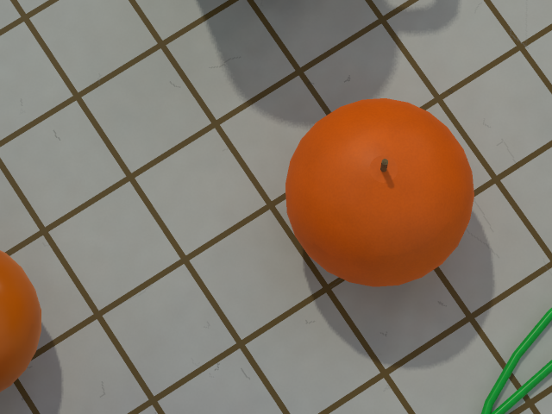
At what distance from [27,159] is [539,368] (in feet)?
0.765

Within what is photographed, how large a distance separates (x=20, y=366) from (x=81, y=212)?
0.083 meters

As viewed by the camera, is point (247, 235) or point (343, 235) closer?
point (343, 235)

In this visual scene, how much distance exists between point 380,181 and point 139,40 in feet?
0.485

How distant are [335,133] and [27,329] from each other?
14.4 cm

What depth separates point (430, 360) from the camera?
2.604 ft

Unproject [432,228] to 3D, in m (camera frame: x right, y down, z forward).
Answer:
(0.061, 0.008, 0.746)

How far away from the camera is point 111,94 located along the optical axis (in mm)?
823

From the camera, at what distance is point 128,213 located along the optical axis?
0.810 meters

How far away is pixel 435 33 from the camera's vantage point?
83.0 centimetres

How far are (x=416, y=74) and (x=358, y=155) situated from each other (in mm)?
94

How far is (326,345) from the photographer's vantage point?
795mm

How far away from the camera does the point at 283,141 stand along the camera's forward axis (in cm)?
81.8

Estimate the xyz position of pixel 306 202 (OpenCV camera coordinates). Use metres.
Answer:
(0.012, -0.002, 0.752)

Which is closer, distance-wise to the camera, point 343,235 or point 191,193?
point 343,235

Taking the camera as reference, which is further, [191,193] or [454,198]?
[191,193]

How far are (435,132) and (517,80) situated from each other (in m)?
0.084

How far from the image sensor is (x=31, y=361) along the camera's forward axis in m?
0.794

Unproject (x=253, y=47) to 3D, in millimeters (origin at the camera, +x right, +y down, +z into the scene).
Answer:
(-10, -69, 828)

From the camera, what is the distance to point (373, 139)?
74.6 cm

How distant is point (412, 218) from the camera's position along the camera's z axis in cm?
74.2
